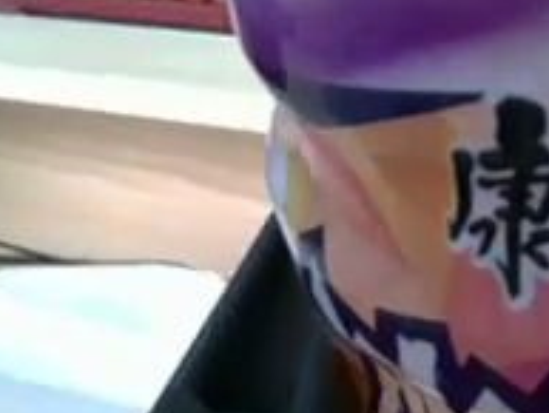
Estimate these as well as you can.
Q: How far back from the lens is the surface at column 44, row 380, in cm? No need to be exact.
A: 43cm.
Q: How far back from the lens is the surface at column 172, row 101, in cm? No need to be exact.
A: 52cm.
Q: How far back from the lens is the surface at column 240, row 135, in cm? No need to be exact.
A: 61cm.
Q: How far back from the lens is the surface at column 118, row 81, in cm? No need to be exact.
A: 53cm.
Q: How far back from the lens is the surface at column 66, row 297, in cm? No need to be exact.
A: 43cm.
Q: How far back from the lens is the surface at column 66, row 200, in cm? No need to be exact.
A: 70cm.
